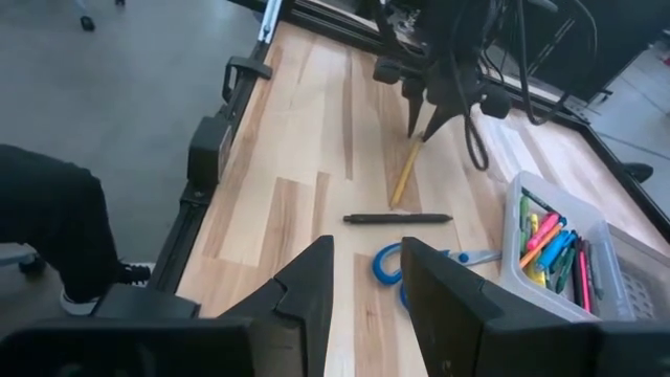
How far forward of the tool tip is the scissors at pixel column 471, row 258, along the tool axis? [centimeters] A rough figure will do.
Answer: 24 cm
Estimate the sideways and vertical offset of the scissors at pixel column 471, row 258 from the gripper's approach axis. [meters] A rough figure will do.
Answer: 0.14 m right; 0.15 m down
